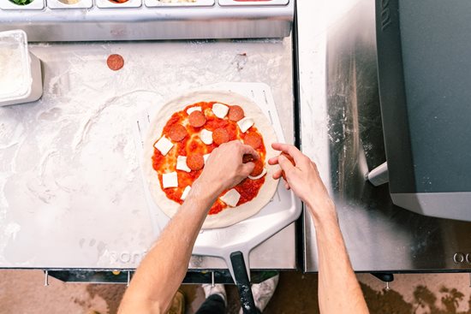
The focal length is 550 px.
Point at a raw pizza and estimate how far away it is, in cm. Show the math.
Position in the image: (197, 143)
Edge pixels: (156, 115), (271, 198)
Size in the image = √((271 - 156)² + (198 - 115)²) = 142 px
Physical size ≈ 30.2 cm
Distance from the camera = focal length × physical size / size in the image = 550 × 30.2 / 142 = 117.0 cm
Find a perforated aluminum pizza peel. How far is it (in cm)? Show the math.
Position in the image: (250, 225)
Edge pixels: (223, 83), (235, 280)
Size in the image = √((235 - 223)² + (280 - 83)²) = 197 px
Physical size ≈ 41.3 cm
Distance from the camera = focal length × physical size / size in the image = 550 × 41.3 / 197 = 115.3 cm
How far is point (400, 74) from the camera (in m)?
0.842
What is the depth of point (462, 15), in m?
0.809
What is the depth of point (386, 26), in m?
0.863
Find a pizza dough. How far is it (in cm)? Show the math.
Position in the image: (261, 127)
Edge pixels: (170, 101), (254, 214)
Size in the image = √((254 - 170)² + (214 - 101)²) = 141 px
Physical size ≈ 30.2 cm
Distance from the camera = focal length × physical size / size in the image = 550 × 30.2 / 141 = 117.8 cm
